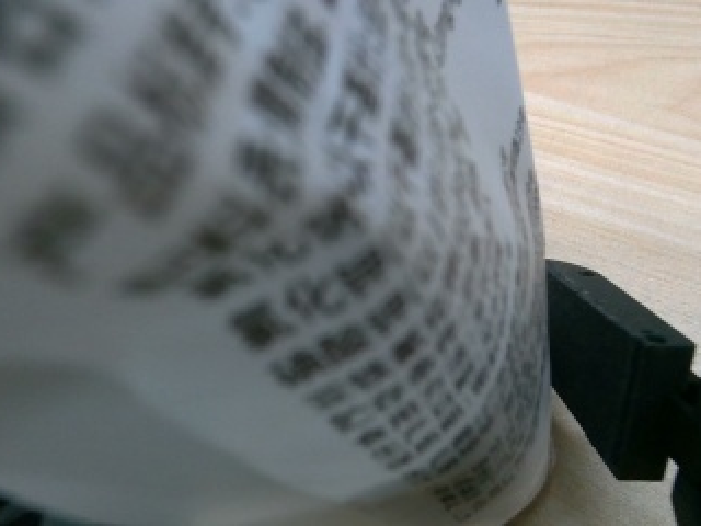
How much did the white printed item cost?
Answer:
I can't tell its price from the photo.
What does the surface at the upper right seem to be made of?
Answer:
Light wood or wood-look laminate
Let me know the depth of the surface at 515,161. Roughly is fine. Answer in a sentence.
Answer:
The surface at 515,161 has a depth from the camera of 69 millimetres.
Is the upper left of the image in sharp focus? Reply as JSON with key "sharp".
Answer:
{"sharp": false}
Is the printed packet at 233,272 nearer to the camera than the surface at 697,415, or the other way round? Answer in a sentence.
Answer:
Out of the surface at 697,415 and the printed packet at 233,272, closest to the camera is the printed packet at 233,272.
